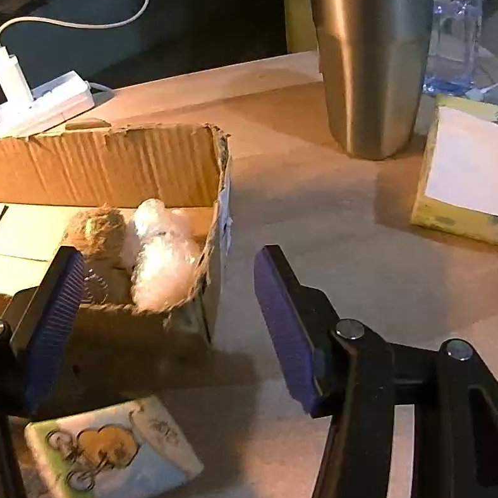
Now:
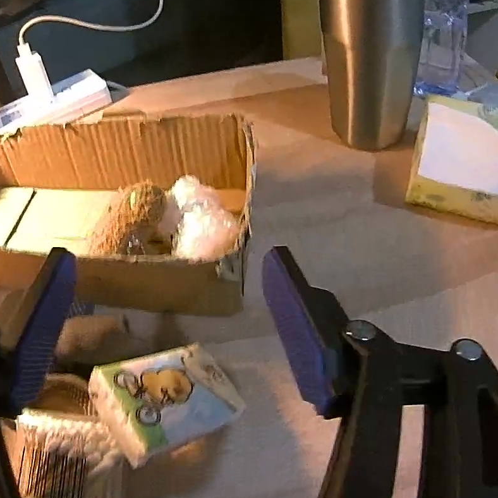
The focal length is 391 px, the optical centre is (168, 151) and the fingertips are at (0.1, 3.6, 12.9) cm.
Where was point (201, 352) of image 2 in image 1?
[155, 405]
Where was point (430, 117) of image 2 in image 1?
[441, 125]
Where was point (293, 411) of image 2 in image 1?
[258, 470]
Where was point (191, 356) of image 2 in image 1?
[141, 411]
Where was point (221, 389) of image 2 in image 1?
[173, 450]
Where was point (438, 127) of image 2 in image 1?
[450, 136]
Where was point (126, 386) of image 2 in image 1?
[59, 447]
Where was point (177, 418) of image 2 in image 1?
[115, 485]
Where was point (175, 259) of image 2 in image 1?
[130, 300]
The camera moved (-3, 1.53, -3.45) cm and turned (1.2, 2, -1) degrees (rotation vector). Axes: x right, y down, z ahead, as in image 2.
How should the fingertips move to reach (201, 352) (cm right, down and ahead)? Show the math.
Same point in image 1: (155, 405)
Lens distortion: too large to triangulate
Depth ≈ 18.3 cm
Right of the camera ≈ 1.7 cm
Down from the camera ≈ 10.4 cm
Offset = (right, down, depth) - fingertips = (1.7, 10.4, 18.3) - (0.1, 3.6, 12.9) = (1.6, 6.8, 5.4) cm
Would closing now pinch that exact spot? no
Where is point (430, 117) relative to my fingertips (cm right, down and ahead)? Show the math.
Same point in image 1: (441, 125)
Lens distortion: too large to triangulate
Depth ≈ 23.5 cm
Right of the camera ≈ 18.9 cm
Down from the camera ≈ -2.4 cm
Offset = (right, down, depth) - fingertips = (18.9, -2.4, 23.5) - (0.1, 3.6, 12.9) = (18.8, -6.0, 10.6) cm
Would closing now pinch that exact spot? no
